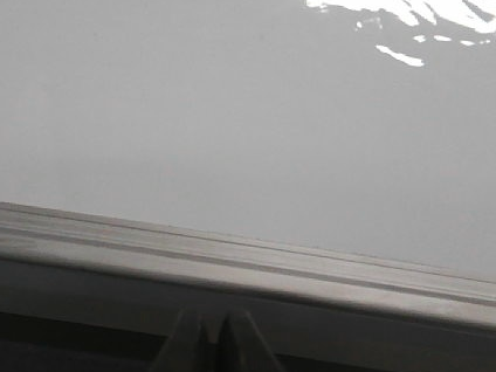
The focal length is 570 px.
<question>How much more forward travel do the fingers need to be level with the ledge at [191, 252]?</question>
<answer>8.3 cm</answer>
